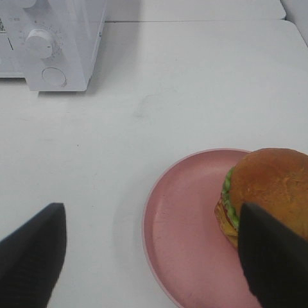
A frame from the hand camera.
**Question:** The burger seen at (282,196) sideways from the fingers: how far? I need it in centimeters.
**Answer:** 11.7 to the right

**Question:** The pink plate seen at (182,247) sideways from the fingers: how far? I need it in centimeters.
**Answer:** 3.6 to the right

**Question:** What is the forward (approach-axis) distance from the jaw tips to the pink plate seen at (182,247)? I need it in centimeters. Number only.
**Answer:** 18.9

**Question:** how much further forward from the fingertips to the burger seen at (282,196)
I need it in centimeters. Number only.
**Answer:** 14.5

